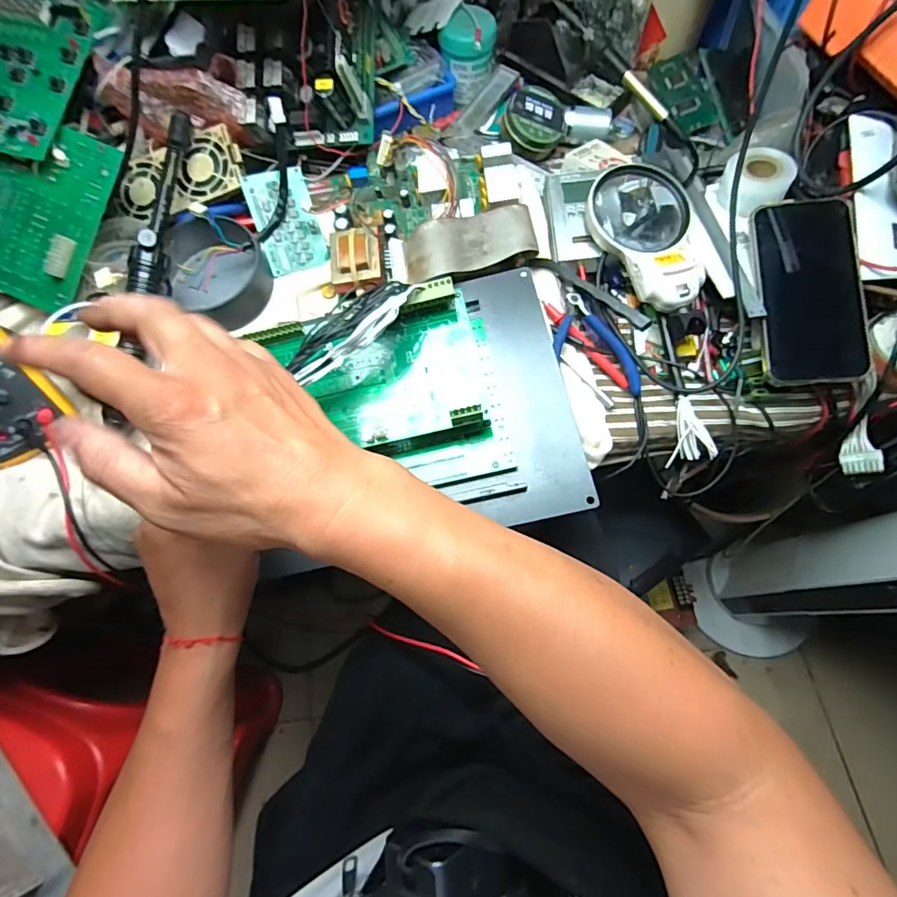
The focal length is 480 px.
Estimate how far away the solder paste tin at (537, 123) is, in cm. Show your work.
Edges: (533, 86), (533, 161)
Actual size across the line of sight ≈ 8.1 cm
Size in pixels = 161 − 86 = 75 px
Depth = focal length × actual size / size in pixels = 480 × 8.1 / 75 = 51.8 cm
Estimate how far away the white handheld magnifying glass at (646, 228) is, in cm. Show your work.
Edges: (656, 168), (657, 312)
Actual size across the line of sight ≈ 13.3 cm
Size in pixels = √((657 − 656)² + (312 − 168)²) = 144 px
Depth = focal length × actual size / size in pixels = 480 × 13.3 / 144 = 44.3 cm
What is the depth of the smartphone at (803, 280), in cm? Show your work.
Edges: (801, 201), (820, 382)
Actual size across the line of sight ≈ 15.5 cm
Size in pixels = √((820 − 801)² + (382 − 201)²) = 182 px
Depth = focal length × actual size / size in pixels = 480 × 15.5 / 182 = 40.9 cm
